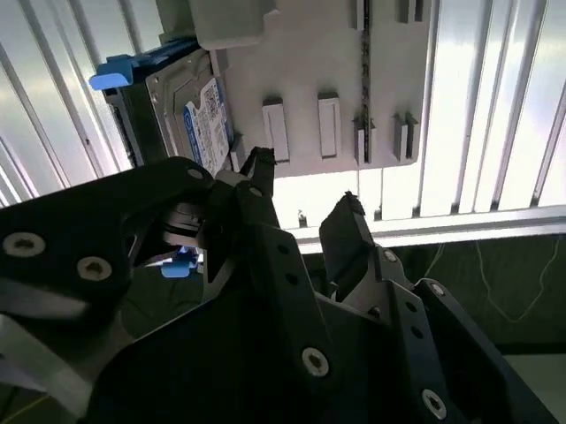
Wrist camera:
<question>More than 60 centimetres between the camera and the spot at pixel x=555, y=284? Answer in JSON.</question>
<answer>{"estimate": true}</answer>
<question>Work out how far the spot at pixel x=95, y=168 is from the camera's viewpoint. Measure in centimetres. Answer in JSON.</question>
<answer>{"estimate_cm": 35.3}</answer>
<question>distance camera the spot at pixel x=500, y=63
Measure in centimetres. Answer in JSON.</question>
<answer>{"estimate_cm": 28.8}</answer>
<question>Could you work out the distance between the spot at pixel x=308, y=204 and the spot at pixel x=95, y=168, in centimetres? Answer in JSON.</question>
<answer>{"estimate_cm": 22.0}</answer>
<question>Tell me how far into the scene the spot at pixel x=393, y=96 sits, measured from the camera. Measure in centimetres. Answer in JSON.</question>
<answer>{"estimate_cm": 29.8}</answer>
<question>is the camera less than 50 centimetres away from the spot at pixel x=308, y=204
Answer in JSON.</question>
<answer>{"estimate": true}</answer>
